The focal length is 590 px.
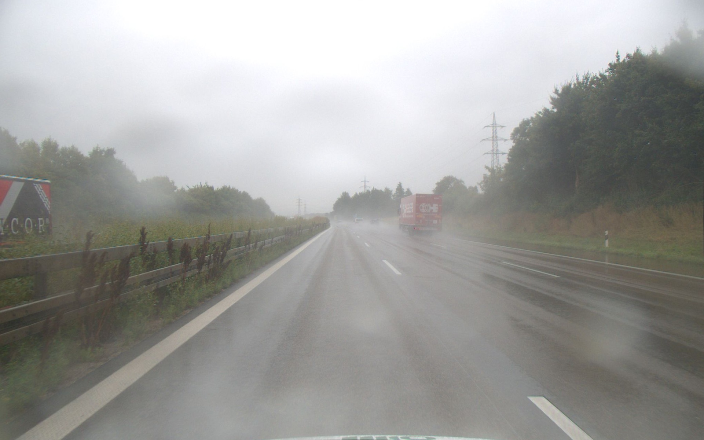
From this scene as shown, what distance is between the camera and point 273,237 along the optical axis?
27333 mm

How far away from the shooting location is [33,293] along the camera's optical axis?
25.4 ft

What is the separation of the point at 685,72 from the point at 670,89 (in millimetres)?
1212

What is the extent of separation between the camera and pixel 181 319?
30.2 feet

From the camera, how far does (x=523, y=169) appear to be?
216ft

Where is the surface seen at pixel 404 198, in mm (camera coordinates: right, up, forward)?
(4475, 1590, 56620)

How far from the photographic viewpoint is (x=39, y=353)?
5.78 m

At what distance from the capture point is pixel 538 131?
2136 inches

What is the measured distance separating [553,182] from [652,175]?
19480 mm

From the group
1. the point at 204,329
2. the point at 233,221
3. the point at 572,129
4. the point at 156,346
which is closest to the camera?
the point at 156,346

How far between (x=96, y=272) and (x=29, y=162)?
63647mm

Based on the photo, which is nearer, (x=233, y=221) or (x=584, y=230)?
(x=233, y=221)

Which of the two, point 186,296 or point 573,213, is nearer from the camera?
point 186,296

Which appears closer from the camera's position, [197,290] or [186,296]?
[186,296]

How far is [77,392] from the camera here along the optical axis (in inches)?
206

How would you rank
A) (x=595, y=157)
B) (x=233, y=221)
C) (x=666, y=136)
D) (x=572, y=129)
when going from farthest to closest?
(x=572, y=129) → (x=595, y=157) → (x=666, y=136) → (x=233, y=221)

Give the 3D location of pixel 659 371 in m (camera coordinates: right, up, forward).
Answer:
(3.16, -1.55, 6.18)

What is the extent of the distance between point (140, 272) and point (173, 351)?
3.06 meters

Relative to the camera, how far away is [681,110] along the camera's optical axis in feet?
113

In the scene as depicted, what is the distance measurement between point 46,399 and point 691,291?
1287cm

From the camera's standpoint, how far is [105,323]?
7.22 m

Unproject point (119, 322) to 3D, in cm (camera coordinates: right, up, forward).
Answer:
(-319, -135, 793)

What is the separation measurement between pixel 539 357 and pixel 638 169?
39037mm
